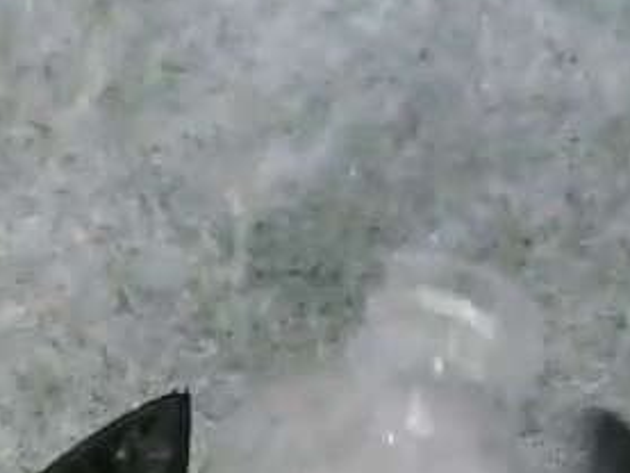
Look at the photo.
Query: At what distance from the camera does pixel (224, 205) appear?
A) 138 mm
B) 279 mm
C) 33 mm
D) 68 mm
Result: A)
Query: Under 59 mm from the camera, pixel (285, 276)?
A) No
B) Yes
Result: A)
Query: How far would I have to move to get from pixel (187, 119) to pixel (619, 292) in a straight line?
A) 66 mm
B) 31 mm
Result: A)
Query: camera to pixel (619, 292) distance pls
A) 72 mm
B) 147 mm
C) 17 mm
D) 35 mm
Result: B)
